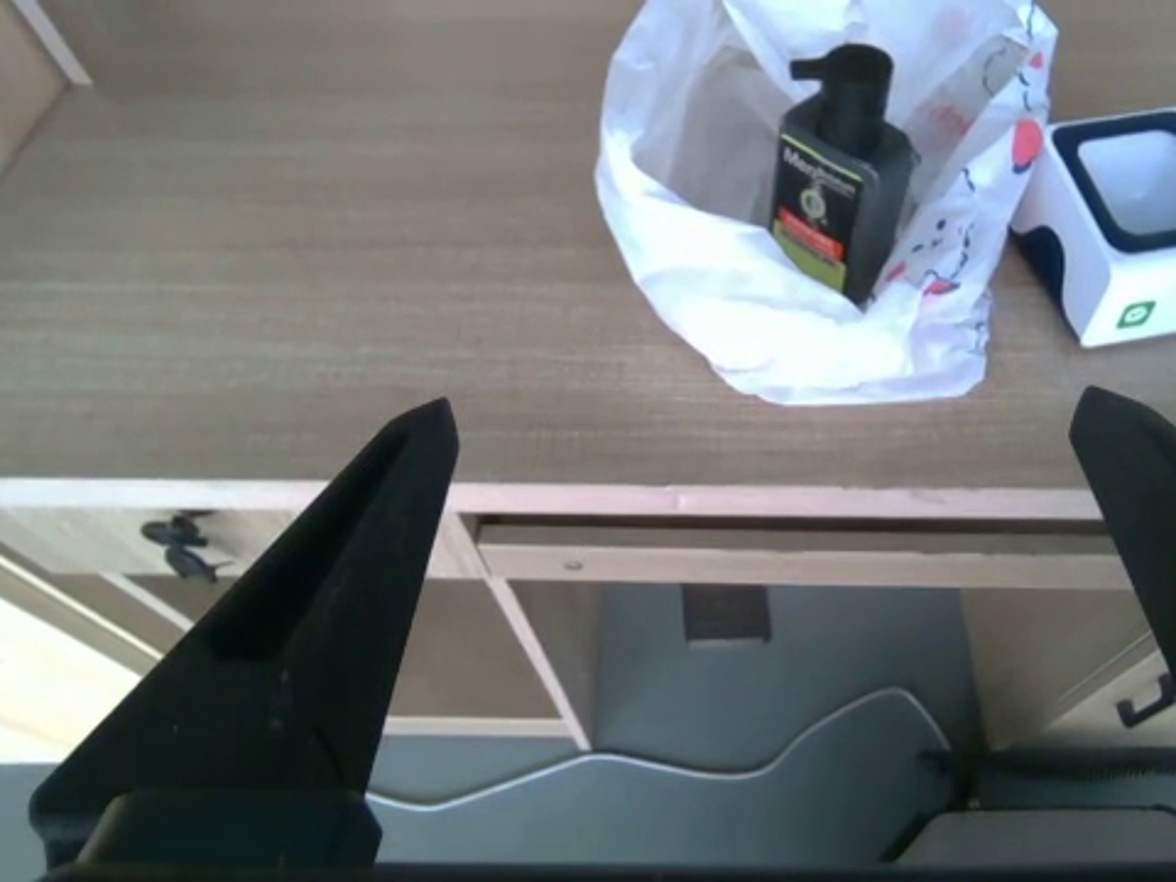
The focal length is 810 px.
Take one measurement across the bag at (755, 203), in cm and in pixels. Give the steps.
Physical size ~ 21.3 cm
Edge pixels: (599, 203), (1020, 203)
Size in the image = 1020 - 599 = 421 px
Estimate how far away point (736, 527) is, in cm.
47.4
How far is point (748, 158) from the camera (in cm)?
50.4
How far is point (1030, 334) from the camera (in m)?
0.435
